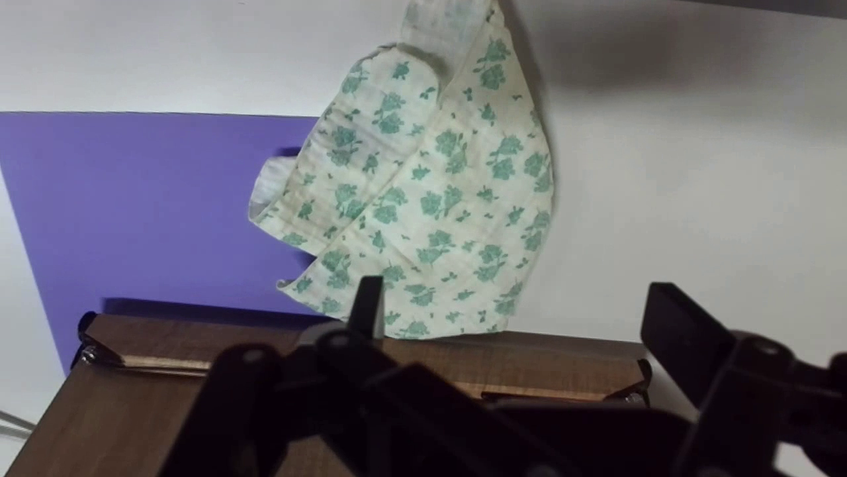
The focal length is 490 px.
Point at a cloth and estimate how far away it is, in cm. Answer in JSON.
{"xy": [413, 199], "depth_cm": 29.8}
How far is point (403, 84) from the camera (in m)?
0.295
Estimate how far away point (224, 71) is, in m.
0.298
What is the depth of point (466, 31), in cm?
28.5
